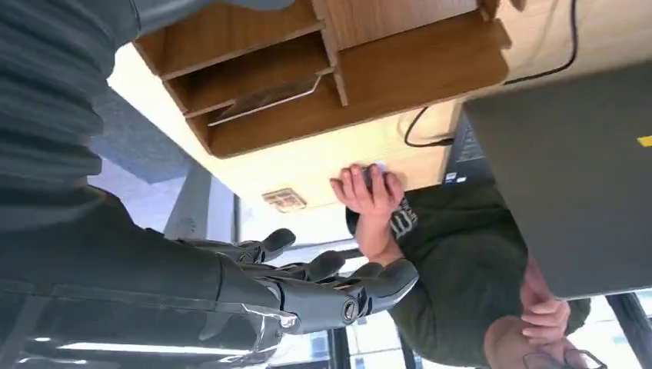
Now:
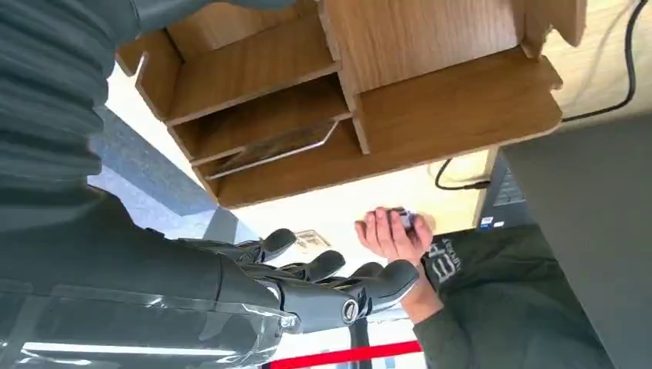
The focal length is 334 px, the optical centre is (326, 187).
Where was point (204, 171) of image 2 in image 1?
[198, 121]
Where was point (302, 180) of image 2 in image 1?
[289, 130]
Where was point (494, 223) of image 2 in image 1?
[457, 178]
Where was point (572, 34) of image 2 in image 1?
[519, 0]
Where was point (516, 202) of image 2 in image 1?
[476, 158]
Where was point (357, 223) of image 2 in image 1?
[332, 180]
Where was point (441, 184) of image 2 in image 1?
[410, 141]
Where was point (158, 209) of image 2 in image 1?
[124, 177]
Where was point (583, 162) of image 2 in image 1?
[533, 118]
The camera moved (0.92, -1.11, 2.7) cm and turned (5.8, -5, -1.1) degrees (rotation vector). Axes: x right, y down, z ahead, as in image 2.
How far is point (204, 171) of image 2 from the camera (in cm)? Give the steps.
Match in image 1: (198, 121)
Lens distortion: small
With the camera's turn undone = (198, 121) rotated by (-5.8, 5, 1.1) degrees = (233, 155)
Shift in x = 233 - 204 = 29 px
Pixels from centre = 233 - 326 = -93 px
Depth = (focal length * move right - pixels from centre * move ahead) / shift = (334 * 0.92 - (-93) * 2.7) / 29 = (307.28 - (-251.1)) / 29 = 558.38 / 29 = 19.3 cm
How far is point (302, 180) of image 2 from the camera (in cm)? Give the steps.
Match in image 1: (289, 130)
Lens distortion: small
With the camera's turn undone = (289, 130) rotated by (-5.8, 5, 1.1) degrees = (319, 164)
Shift in x = 319 - 302 = 17 px
Pixels from centre = 319 - 326 = -7 px
Depth = (focal length * move right - pixels from centre * move ahead) / shift = (334 * 0.92 - (-7) * 2.7) / 17 = (307.28 - (-18.9)) / 17 = 326.18 / 17 = 19.2 cm
